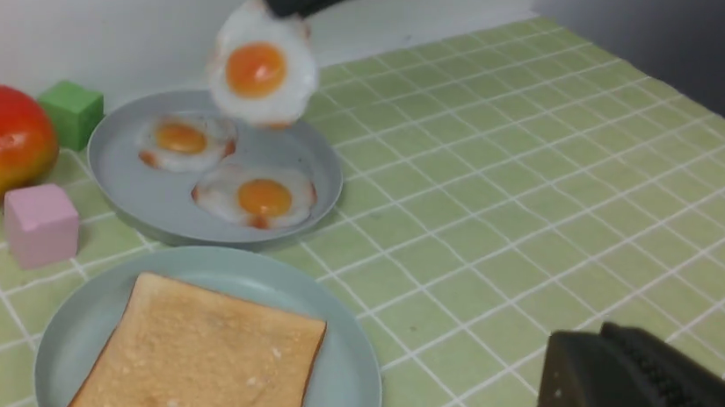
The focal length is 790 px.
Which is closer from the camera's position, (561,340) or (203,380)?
(561,340)

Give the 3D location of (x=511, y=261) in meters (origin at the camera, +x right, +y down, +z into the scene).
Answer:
(0.108, 0.042, 0.590)

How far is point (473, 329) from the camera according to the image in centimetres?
52.4

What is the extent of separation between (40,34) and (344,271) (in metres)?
0.275

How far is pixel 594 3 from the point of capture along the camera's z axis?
3.431ft

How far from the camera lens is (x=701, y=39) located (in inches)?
52.22

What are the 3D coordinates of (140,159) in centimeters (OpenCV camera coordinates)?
(-16.6, -3.3, 58.2)

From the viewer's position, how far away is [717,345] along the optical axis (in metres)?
0.565

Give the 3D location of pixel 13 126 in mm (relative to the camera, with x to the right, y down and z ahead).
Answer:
(-218, -48, 480)

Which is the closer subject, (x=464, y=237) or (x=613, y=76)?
(x=464, y=237)

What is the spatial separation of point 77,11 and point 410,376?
0.348 meters

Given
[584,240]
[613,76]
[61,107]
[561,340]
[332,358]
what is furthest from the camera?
[613,76]

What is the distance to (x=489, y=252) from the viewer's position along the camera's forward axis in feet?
1.940

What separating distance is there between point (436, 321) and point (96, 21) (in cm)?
32.9

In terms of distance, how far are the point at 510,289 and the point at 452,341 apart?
0.246 feet

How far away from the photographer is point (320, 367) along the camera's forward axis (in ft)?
1.526

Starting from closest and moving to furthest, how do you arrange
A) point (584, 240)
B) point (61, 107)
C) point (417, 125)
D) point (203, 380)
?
1. point (203, 380)
2. point (61, 107)
3. point (584, 240)
4. point (417, 125)

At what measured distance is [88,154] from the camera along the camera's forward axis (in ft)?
1.777

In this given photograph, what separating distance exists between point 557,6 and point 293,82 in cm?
61.0

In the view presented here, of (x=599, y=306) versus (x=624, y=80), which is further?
(x=624, y=80)

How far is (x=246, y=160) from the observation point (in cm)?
60.9

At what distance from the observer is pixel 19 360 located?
0.423 m

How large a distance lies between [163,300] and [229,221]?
0.106 metres
